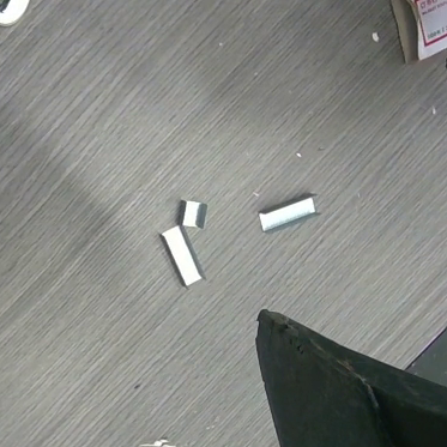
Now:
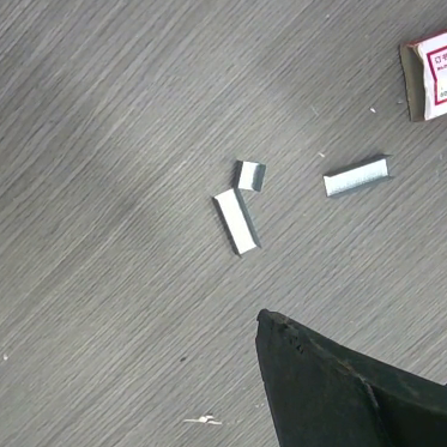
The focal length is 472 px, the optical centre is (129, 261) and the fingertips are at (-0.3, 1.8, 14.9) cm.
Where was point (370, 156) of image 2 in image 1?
[298, 195]
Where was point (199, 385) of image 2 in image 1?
[153, 411]
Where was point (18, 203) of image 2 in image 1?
out of view
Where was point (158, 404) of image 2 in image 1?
[115, 431]
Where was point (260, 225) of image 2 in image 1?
[204, 259]
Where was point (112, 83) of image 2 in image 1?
[65, 131]
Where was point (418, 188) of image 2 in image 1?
[341, 223]
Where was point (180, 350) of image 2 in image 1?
[134, 378]
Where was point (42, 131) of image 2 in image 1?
[0, 175]
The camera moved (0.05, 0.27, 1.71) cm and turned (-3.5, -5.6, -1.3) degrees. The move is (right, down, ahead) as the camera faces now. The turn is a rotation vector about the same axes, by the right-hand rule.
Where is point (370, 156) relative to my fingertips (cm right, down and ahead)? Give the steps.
Match in image 1: (298, 195)
Lens distortion: small
Corrected for the turn = (298, 195) rotated by (3.5, 5.6, 1.3) degrees = (356, 167)
Shift in x = 356 - 370 = -14 px
Pixels from centre = 356 - 129 = 227 px
Depth = (focal length · move right - pixels from centre · move ahead) / shift = (472 · 0.05 - 227 · 1.71) / (-14) = (23.6 - 388.17) / (-14) = -364.57 / (-14) = 26.0 cm
Right of the camera ≈ 13.4 cm
Down from the camera ≈ -5.9 cm
Offset = (right, down, depth) - fingertips = (13.4, -5.9, 26.0) - (-0.3, 1.8, 14.9) = (13.7, -7.7, 11.1) cm
Is that point where the fingertips would close? no
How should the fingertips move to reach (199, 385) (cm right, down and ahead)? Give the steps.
Match in image 1: (153, 411)
Lens distortion: small
Corrected for the turn = (153, 411) rotated by (3.5, 5.6, 1.3) degrees = (196, 382)
Shift in x = 196 - 199 = -3 px, too small to triangulate
Depth by eye ≈ 28.0 cm
Right of the camera = (x - centre x) · depth / focal length = (199 - 129) · 28.0 / 472 = 4.2 cm
Down from the camera = (y - centre y) · depth / focal length = (385 - 261) · 28.0 / 472 = 7.4 cm
Offset = (right, down, depth) - fingertips = (4.2, 7.4, 28.0) - (-0.3, 1.8, 14.9) = (4.5, 5.6, 13.1) cm
Is that point where the fingertips would close? no
